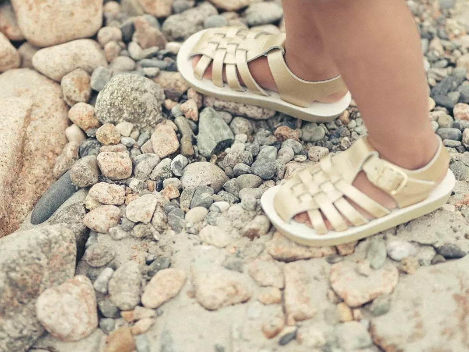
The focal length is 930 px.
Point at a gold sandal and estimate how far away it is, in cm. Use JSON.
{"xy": [339, 191], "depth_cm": 71.0}
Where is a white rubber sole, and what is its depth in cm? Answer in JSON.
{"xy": [359, 231], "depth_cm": 70.3}
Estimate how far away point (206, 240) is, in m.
0.736
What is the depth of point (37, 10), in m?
0.915
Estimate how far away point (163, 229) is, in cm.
75.3
